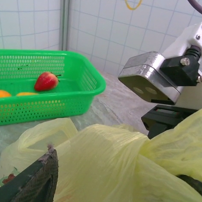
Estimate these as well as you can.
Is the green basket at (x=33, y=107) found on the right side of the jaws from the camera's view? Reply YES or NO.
NO

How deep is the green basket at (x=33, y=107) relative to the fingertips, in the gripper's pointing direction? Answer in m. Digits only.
0.257

